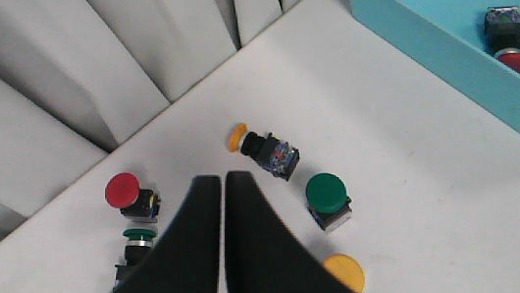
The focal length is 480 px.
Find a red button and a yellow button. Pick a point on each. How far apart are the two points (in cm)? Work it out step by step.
Red button: at (123, 187), depth ≈ 52.0 cm
Yellow button: at (340, 265), depth ≈ 42.4 cm
Gap in the image plane ≈ 21.9 cm
Depth gap = 52.0 - 42.4 = 9.6 cm
Straight-line distance = sqrt(gap in the image plane^2 + depth gap^2) = sqrt(21.9^2 + 9.6^2) = 23.9 cm
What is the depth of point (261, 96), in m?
0.624
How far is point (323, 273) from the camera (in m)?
0.073
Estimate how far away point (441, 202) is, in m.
0.503
